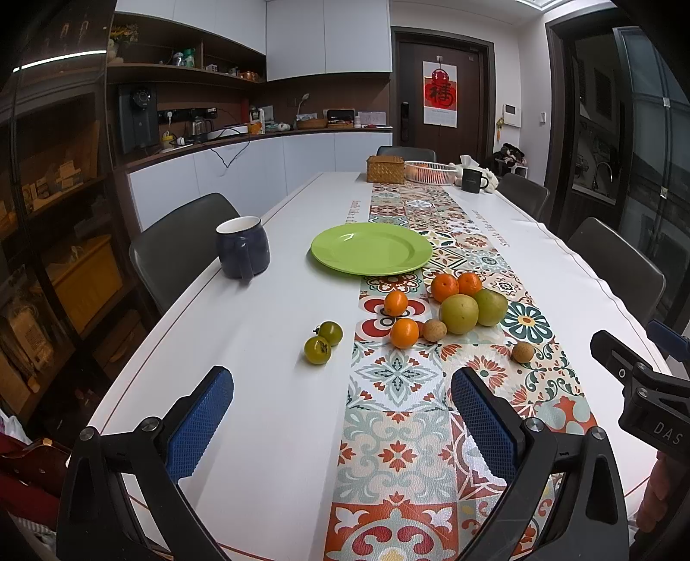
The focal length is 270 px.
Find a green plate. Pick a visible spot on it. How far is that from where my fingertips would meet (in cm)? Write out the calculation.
Where the fingertips would meet: pixel (341, 362), depth: about 13.1 cm
Green plate: pixel (360, 248), depth: about 49.9 cm
Ahead = object depth - fingertip depth = 49.9 - 13.1 = 36.8 cm
Right of the fingertips: about 3.6 cm
Down from the fingertips: about -12.0 cm
Total distance = sqrt(ahead^2 + right^2 + down^2) = sqrt(36.8^2 + 3.6^2 + (-12.0)^2) = 38.9 cm
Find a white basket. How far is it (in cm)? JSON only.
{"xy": [420, 172], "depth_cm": 103.4}
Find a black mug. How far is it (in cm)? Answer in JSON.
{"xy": [473, 178], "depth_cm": 93.6}
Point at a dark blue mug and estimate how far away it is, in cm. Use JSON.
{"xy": [240, 238], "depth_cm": 38.5}
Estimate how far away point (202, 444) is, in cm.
7.5
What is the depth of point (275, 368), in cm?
27.5
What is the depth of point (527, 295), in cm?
36.8
